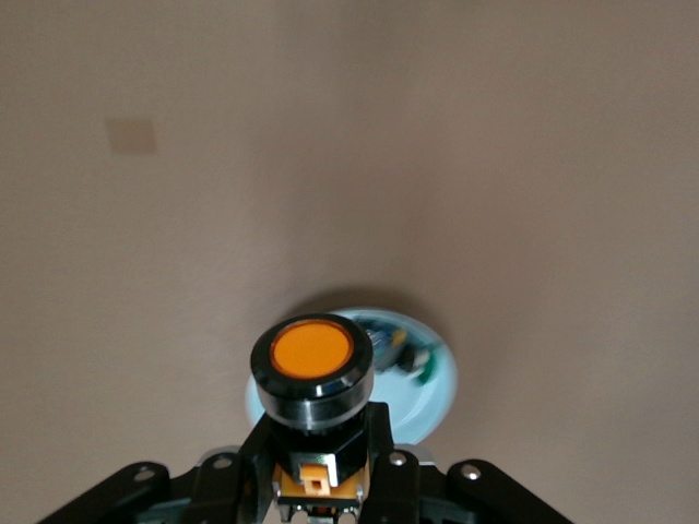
> What's the z-distance of the spot at 448,319 from the camera? Tell me briefly.
About 37.4 cm.
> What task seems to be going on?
The gripper seems to be moving a black and silver object with an orange top over a light blue dish.
> The spot at 569,362 — depth? Tell me briefly.
Close to 41.5 cm.
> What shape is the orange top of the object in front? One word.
Round
> Compute the depth of the spot at 123,233 in camera coordinates. Tell me briefly.
About 30.6 cm from the camera.
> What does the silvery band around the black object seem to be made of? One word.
Metal
> Give me the depth of the spot at 570,445. Tell me briefly.
It's 47.1 cm away.
